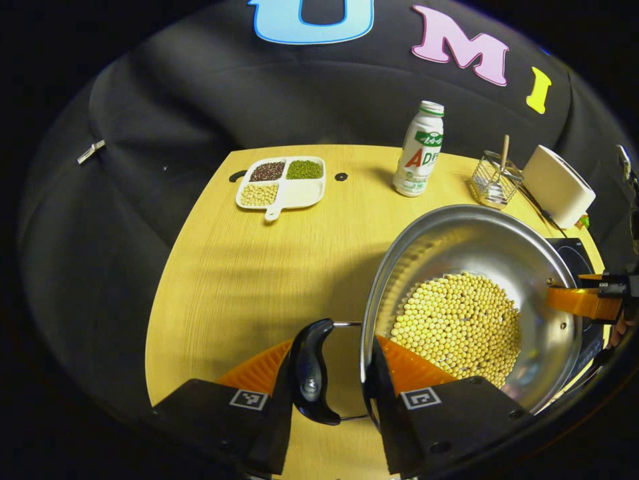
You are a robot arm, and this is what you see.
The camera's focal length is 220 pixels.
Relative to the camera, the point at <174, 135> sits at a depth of 41.5 centimetres.
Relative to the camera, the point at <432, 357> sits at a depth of 15.2 centimetres.
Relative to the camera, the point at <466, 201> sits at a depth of 36.5 centimetres.
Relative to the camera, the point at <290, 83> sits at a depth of 37.6 centimetres.
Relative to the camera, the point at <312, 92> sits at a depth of 40.6 centimetres.
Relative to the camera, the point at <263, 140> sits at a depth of 50.6 centimetres.
